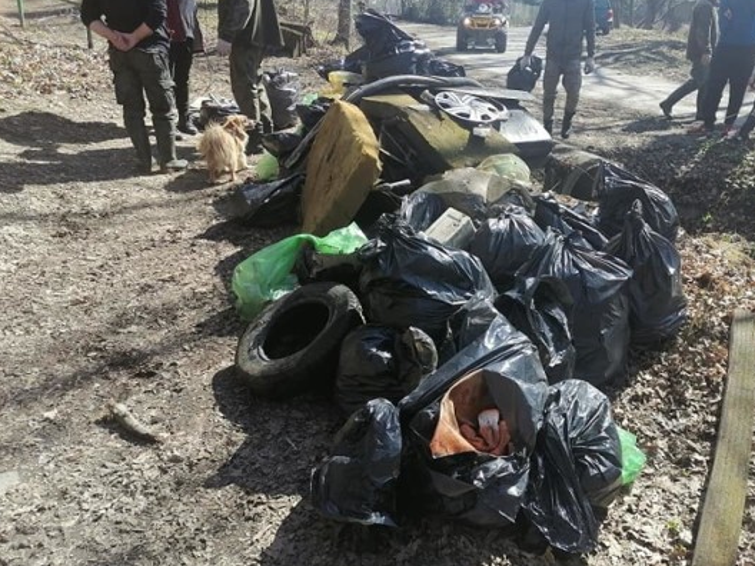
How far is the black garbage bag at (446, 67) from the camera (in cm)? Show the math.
Edges: (427, 66), (465, 70)
Actual size ≈ 37.8 cm
Apparent size = √((465 − 427)² + (70 − 66)²) = 38 px
Focal length ≈ 640 px
Depth = focal length × actual size / apparent size = 640 × 37.8 / 38 = 636.6 cm
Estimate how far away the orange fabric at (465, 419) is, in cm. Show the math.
Edges: (479, 370), (479, 454)
Actual size ≈ 30.8 cm
Apparent size = 454 − 370 = 84 px
Depth = focal length × actual size / apparent size = 640 × 30.8 / 84 = 234.7 cm
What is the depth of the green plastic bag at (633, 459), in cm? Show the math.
Edges: (625, 429), (628, 485)
Actual size ≈ 24.2 cm
Apparent size = √((628 − 625)² + (485 − 429)²) = 56 px
Depth = focal length × actual size / apparent size = 640 × 24.2 / 56 = 276.6 cm
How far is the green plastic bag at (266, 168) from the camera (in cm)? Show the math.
Edges: (266, 151), (266, 181)
Actual size ≈ 25.4 cm
Apparent size = 181 − 151 = 30 px
Depth = focal length × actual size / apparent size = 640 × 25.4 / 30 = 541.9 cm
